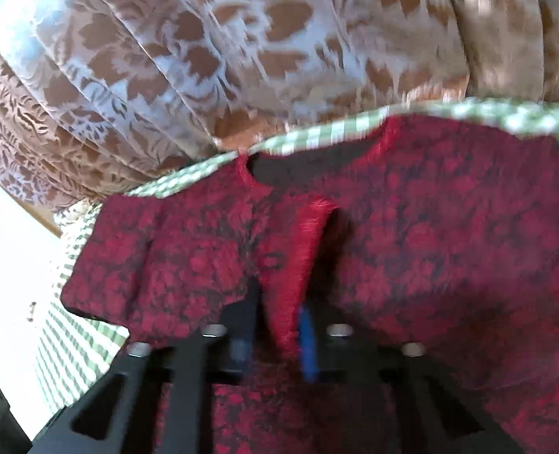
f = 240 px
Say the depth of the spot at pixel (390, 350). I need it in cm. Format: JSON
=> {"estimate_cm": 6.9}
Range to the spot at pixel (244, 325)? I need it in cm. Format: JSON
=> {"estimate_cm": 8.4}
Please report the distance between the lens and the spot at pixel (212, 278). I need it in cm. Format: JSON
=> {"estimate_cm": 16.1}
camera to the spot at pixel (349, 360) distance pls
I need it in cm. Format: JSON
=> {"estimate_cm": 6.4}
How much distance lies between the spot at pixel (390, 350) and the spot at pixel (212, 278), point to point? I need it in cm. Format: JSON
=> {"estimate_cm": 12.5}
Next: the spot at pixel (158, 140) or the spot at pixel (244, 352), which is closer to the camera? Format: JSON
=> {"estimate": "spot at pixel (244, 352)"}
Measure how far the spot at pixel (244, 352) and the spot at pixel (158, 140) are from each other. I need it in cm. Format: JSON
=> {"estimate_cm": 37.5}
